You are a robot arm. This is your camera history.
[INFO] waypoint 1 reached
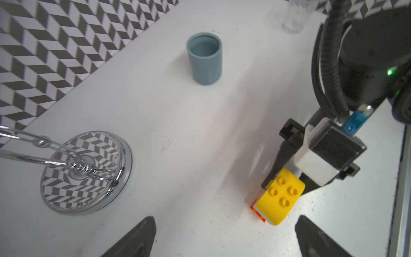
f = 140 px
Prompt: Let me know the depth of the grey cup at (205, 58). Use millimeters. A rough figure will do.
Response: about 281 mm

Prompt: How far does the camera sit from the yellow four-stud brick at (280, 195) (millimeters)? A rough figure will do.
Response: about 180 mm

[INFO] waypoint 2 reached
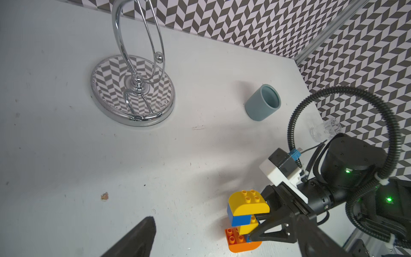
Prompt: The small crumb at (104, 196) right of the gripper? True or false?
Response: false

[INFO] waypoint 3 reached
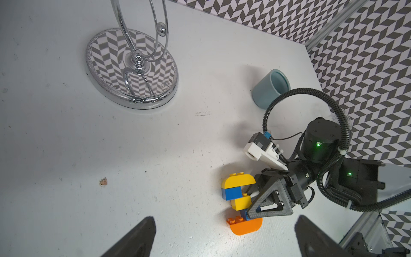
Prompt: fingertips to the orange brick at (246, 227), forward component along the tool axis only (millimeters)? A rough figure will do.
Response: about 105 mm

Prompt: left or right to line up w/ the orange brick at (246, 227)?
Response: right

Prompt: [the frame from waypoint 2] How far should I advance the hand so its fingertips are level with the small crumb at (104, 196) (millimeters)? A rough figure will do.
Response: about 100 mm

